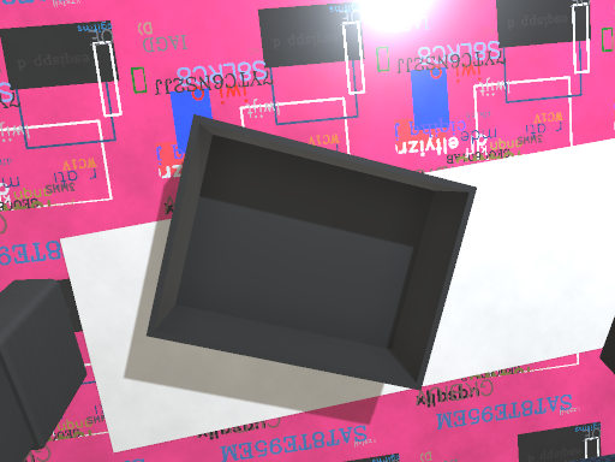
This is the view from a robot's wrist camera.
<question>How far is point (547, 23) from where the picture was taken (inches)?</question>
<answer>17.9</answer>
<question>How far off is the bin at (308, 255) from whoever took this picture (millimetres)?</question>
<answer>456</answer>
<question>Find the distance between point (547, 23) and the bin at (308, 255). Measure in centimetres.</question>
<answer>35.9</answer>
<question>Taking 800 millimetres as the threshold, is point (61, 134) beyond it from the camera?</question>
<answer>Nope</answer>
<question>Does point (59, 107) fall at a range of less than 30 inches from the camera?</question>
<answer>Yep</answer>
